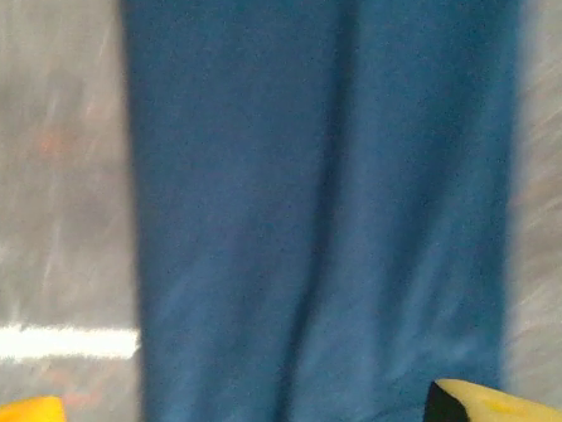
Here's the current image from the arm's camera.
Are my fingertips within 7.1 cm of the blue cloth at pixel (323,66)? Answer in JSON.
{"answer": false}
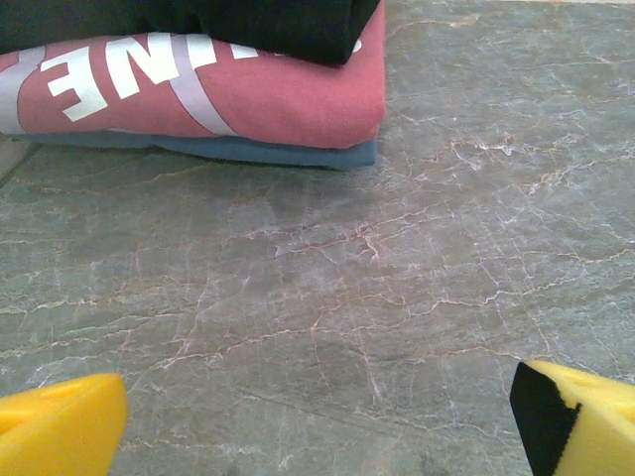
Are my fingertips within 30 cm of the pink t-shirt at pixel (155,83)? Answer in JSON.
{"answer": true}
